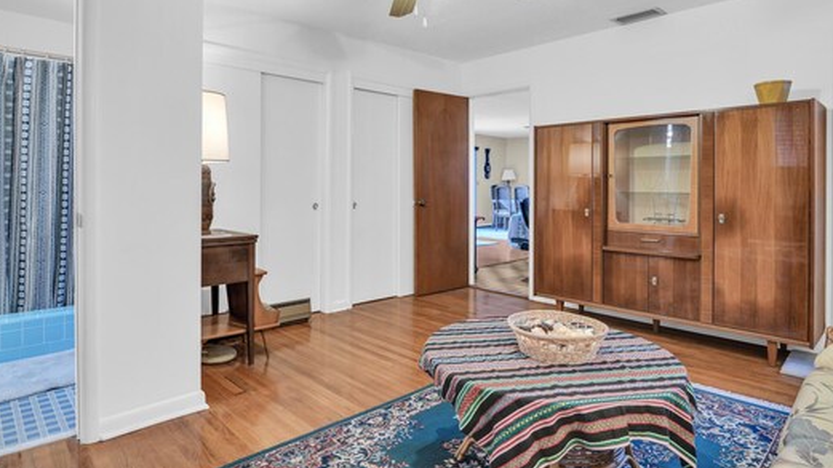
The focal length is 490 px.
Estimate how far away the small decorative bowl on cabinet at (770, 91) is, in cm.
301.6
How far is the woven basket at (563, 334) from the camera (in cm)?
169.0
